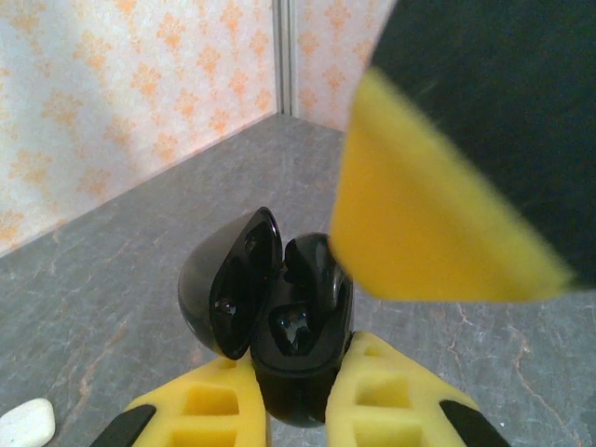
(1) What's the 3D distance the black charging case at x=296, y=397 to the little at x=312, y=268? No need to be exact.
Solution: 3cm
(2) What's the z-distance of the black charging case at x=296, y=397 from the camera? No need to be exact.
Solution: 7cm
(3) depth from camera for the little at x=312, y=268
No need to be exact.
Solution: 9cm
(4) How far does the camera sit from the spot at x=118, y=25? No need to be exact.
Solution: 55cm
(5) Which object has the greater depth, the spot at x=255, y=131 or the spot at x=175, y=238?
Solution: the spot at x=255, y=131
